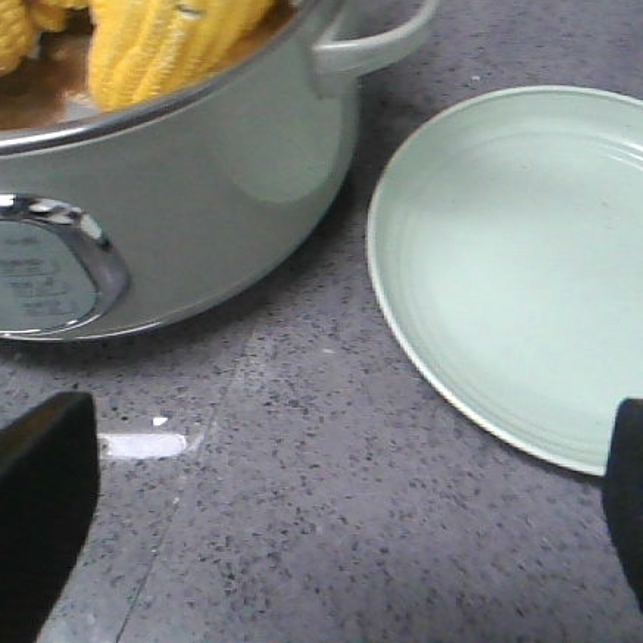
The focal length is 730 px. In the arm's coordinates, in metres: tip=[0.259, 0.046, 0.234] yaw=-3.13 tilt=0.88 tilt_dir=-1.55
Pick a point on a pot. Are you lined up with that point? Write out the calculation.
Pot: pixel (106, 224)
Spot straight below the gripper: (350, 579)
Error right in the picture ≈ -0.079 m
Error up in the picture ≈ 0.091 m
Picture right, in the arm's axes = (cos(yaw), sin(yaw)) = (cos(-3.13), sin(-3.13)) = (-1.000, -0.012)
Picture up, in the arm's axes = (-sin(yaw), cos(yaw)) = (0.012, -1.000)
Move = error right × picture right + error up × picture up = -0.079 × (-1.000, -0.012) + 0.091 × (0.012, -1.000) = (0.080, -0.090) m
New position = tip + move = (0.259, 0.046) + (0.080, -0.090) = (0.339, -0.044) m
Distance to move = √(0.080² + (-0.090)²) = 0.120 m
Lined up (within 0.02 m)? 0.120 ≥ 0.02, so no
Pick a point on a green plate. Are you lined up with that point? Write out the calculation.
Green plate: pixel (577, 253)
Spot straight below the gripper: (350, 579)
Error right in the picture ≈ 0.104 m
Error up in the picture ≈ 0.142 m
Picture right, in the arm's axes = (cos(yaw), sin(yaw)) = (cos(-3.13), sin(-3.13)) = (-1.000, -0.012)
Picture up, in the arm's axes = (-sin(yaw), cos(yaw)) = (0.012, -1.000)
Move = error right × picture right + error up × picture up = 0.104 × (-1.000, -0.012) + 0.142 × (0.012, -1.000) = (-0.102, -0.143) m
New position = tip + move = (0.259, 0.046) + (-0.102, -0.143) = (0.157, -0.097) m
Distance to move = √((-0.102)² + (-0.143)²) = 0.176 m
Lined up (within 0.02 m)? 0.176 ≥ 0.02, so no
